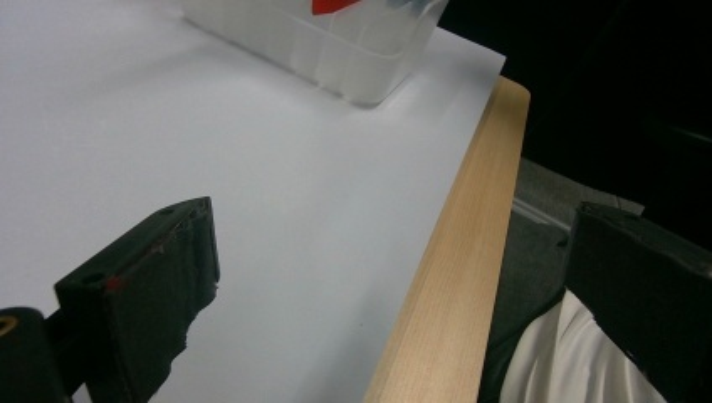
Is distance camera to pixel (x=514, y=376) smaller than 0.1 metres? (yes/no) No.
I need to know if pixel (x=519, y=135) is closer than 0.25 metres to the camera. (yes/no) No.
depth of pixel (x=183, y=296)
Use a full sentence. Pixel (x=183, y=296) lies at roughly 0.080 metres from the camera.
For pixel (x=190, y=22) and pixel (x=677, y=348), whose distance to the camera is larger? Use a full sentence. Ranking pixel (x=190, y=22) and pixel (x=677, y=348) by depth, the farther comes out as pixel (x=190, y=22).
